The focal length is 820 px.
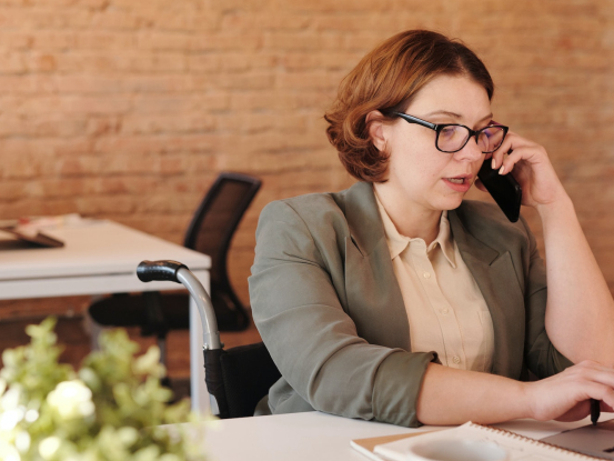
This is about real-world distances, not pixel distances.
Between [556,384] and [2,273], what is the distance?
1.66 metres

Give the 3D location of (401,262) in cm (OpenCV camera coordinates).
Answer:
(16, 6, 142)

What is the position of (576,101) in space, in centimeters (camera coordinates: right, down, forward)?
(139, -66, 422)

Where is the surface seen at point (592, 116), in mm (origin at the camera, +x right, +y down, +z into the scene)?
(1476, -591, 4227)

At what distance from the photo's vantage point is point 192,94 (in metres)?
3.73

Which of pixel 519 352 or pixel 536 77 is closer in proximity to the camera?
pixel 519 352

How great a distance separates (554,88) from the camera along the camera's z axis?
4186 mm

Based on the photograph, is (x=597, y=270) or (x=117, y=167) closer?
(x=597, y=270)

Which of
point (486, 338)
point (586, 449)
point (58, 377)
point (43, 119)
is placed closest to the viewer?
point (58, 377)

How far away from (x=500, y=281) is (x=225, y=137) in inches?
99.1

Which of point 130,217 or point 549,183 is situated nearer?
point 549,183

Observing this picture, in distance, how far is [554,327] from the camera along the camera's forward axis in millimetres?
1406

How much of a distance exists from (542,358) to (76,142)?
2.66 metres

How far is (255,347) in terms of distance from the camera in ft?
4.38

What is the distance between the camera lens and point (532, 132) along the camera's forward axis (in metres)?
4.18

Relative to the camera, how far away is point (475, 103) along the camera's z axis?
4.59 ft

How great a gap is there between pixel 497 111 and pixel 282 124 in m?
1.13

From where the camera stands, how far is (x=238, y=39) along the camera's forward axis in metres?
3.76

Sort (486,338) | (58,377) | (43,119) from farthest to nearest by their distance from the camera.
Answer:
(43,119)
(486,338)
(58,377)

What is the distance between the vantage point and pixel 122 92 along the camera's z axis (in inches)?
143

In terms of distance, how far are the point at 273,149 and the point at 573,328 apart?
103 inches

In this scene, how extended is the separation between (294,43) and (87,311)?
1.55 m

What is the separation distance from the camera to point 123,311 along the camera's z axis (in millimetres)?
2996
